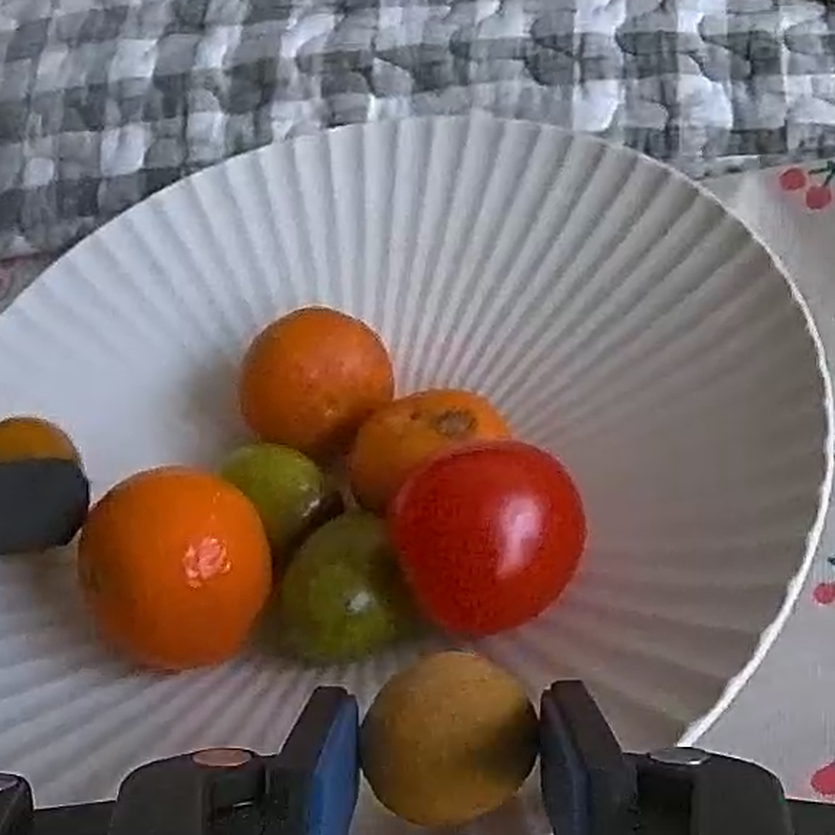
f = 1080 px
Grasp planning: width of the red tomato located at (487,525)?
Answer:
36 mm
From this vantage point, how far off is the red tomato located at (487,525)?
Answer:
197 mm
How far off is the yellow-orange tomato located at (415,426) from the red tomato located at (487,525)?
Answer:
40 mm
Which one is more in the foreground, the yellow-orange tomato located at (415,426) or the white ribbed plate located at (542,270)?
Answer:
the yellow-orange tomato
